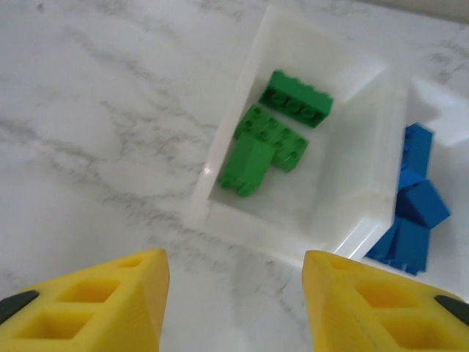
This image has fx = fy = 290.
If the blue lego at <419, 203> were slid straight toward the green lego at <287, 95>, would it move right or left across the image?
left
If a scanner moves across this frame left to right, which of the green square plastic brick at <245, 170> or the blue lego at <419, 203> gets scanned earlier?
the green square plastic brick
